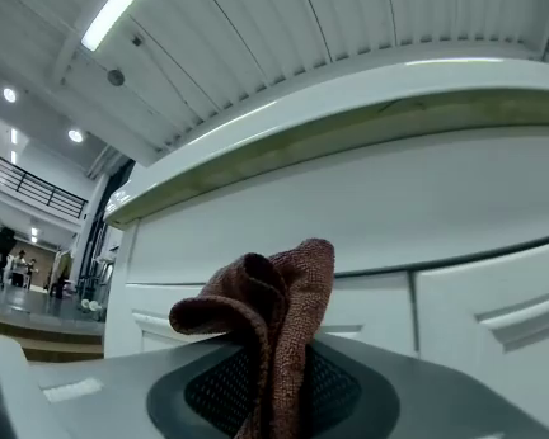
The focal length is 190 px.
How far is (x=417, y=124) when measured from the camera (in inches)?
4.39

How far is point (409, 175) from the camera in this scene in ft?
0.367

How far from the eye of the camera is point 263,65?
177.0 centimetres

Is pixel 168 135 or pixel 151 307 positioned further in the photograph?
pixel 168 135

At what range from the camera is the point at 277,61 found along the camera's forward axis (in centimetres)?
172.9

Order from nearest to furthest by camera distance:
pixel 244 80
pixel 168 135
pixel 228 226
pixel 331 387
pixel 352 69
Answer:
pixel 331 387, pixel 228 226, pixel 352 69, pixel 244 80, pixel 168 135

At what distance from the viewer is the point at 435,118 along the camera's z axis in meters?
0.104

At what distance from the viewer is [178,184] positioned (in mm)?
186

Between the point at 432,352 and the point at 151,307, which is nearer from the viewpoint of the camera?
the point at 432,352

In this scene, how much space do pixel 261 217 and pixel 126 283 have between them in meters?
0.204

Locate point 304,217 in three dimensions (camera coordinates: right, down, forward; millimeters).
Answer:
(21, -1, 134)

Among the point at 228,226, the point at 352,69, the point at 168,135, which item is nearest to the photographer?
the point at 228,226

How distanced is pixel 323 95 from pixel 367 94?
0.033m

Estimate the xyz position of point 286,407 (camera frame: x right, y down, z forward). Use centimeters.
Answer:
(0.5, 8.6, 6.4)

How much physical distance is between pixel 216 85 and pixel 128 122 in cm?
145.5

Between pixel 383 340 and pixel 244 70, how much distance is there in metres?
2.452

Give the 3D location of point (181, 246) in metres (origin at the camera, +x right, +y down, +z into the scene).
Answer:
(-0.093, 0.026, 0.181)

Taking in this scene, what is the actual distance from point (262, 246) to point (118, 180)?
19.274 feet

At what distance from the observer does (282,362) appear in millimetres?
72

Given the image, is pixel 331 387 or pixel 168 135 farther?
pixel 168 135

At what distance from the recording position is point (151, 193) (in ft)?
0.654

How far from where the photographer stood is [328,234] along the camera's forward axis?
0.400 ft

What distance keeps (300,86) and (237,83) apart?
0.733 m
